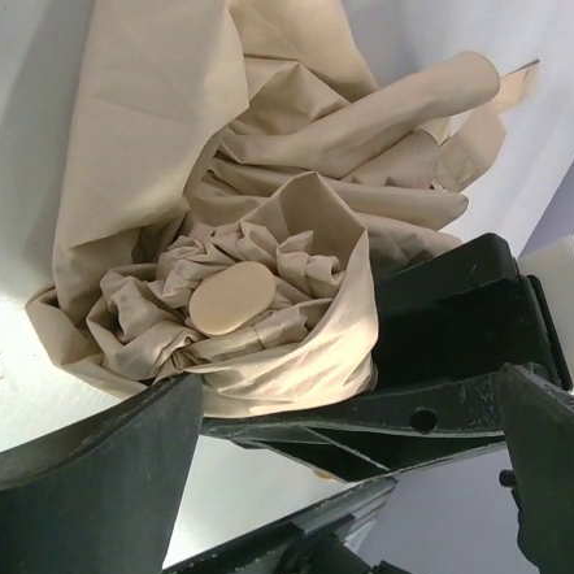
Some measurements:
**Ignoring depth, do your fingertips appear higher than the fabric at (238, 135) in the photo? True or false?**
False.

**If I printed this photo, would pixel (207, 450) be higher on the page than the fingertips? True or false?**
False.

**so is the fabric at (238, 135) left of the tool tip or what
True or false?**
true

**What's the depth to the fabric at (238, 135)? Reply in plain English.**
From the viewpoint of this photo, the fabric at (238, 135) is 168mm away.

